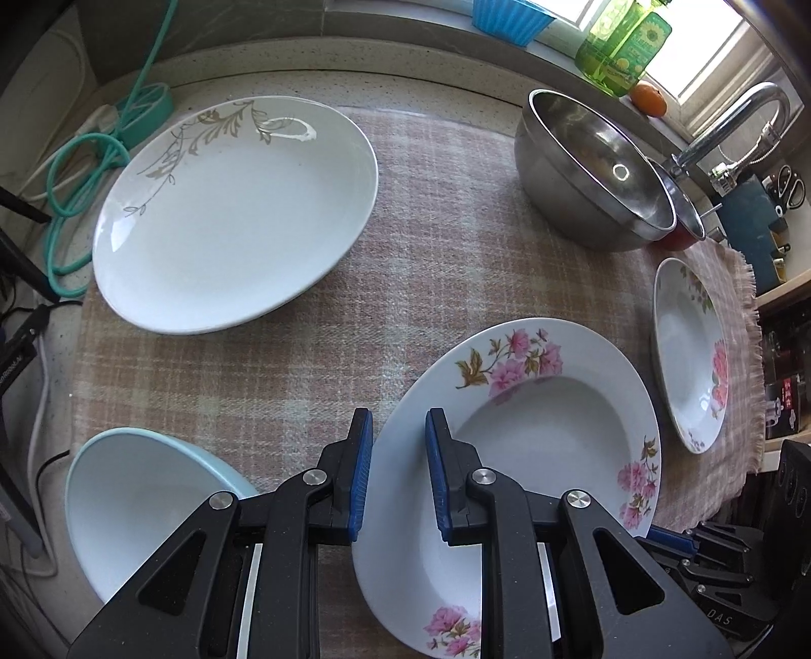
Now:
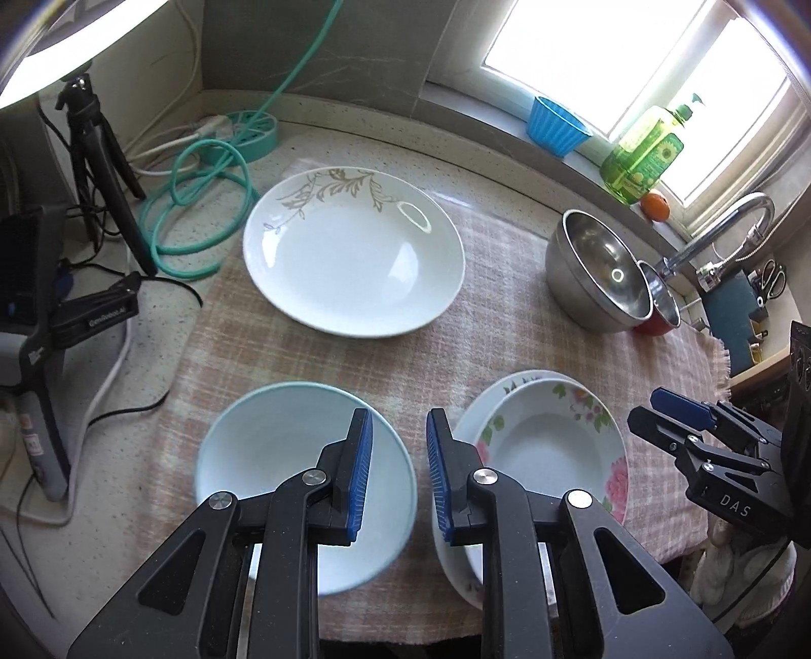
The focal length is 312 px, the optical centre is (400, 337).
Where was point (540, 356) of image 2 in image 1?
[525, 296]
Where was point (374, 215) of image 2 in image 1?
[261, 149]
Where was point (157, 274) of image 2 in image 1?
[60, 299]
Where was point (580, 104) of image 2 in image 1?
out of view
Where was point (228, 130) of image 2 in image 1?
[112, 118]
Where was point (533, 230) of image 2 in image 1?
[500, 131]
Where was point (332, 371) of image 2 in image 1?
[211, 376]
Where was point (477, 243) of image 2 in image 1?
[413, 151]
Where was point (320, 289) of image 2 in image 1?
[189, 267]
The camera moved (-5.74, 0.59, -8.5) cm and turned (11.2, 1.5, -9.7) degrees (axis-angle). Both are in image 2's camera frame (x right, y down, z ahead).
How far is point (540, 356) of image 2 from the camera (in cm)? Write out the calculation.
Same point in image 1: (525, 296)
Lens distortion: too large to triangulate
Depth ≈ 27.3 cm
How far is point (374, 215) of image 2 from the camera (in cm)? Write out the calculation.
Same point in image 1: (261, 149)
Lens distortion: too large to triangulate
Depth ≈ 28.5 cm
